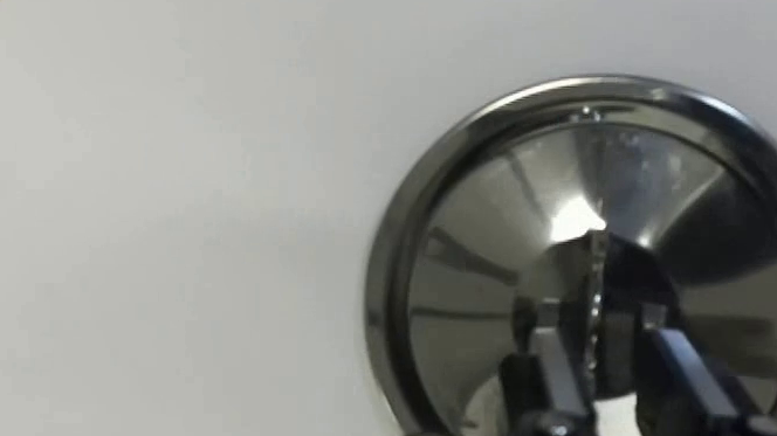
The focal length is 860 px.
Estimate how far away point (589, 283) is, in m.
0.182
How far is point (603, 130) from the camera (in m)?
0.177
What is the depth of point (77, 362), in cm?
21.4
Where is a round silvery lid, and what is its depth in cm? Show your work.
Pixel: (605, 200)
Opposite edges: (596, 77), (611, 397)
Size in the image = √((611 - 596)² + (397 - 77)²) = 320 px
Physical size ≈ 6.7 cm
Depth = focal length × physical size / size in the image = 860 × 6.7 / 320 = 18.0 cm
